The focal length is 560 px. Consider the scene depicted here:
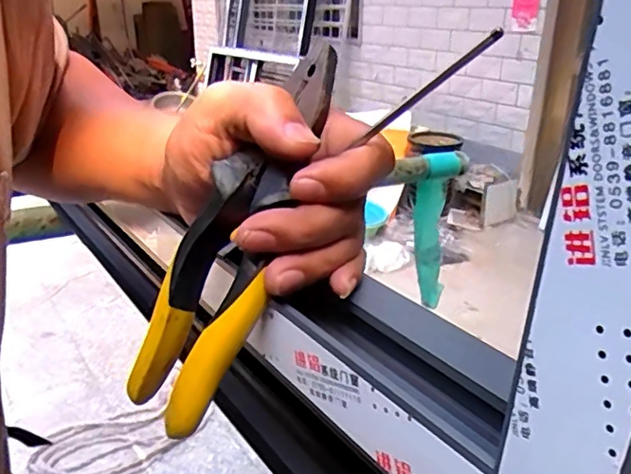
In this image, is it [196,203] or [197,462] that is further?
[197,462]

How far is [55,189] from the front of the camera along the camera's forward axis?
0.421m

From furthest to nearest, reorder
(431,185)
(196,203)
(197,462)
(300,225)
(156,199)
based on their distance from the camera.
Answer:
(197,462), (431,185), (156,199), (196,203), (300,225)

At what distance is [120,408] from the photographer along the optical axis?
84.09 inches

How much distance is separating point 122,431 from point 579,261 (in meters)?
2.131

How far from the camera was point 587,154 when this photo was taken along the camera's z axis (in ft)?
0.439

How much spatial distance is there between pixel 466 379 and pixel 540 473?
0.227ft

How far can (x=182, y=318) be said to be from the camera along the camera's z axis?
285 mm

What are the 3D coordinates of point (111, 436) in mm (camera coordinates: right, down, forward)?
(-718, 701, 1986)

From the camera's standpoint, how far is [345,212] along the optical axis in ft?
0.867

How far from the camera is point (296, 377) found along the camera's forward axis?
265mm

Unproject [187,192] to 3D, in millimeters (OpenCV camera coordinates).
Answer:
(-71, -24, 313)

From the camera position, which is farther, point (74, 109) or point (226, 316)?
point (74, 109)

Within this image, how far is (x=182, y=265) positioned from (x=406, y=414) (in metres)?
0.136

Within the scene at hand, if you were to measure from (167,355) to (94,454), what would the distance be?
6.142ft

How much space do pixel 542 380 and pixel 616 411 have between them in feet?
0.067

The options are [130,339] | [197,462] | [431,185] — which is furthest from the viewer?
[130,339]

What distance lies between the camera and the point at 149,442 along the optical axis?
195.5cm

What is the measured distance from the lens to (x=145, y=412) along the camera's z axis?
6.865 ft

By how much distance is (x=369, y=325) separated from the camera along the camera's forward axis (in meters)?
0.273

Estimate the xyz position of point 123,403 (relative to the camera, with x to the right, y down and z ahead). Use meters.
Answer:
(-0.735, 0.637, 2.163)

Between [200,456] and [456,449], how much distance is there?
6.188ft

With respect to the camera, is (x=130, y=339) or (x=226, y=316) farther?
(x=130, y=339)
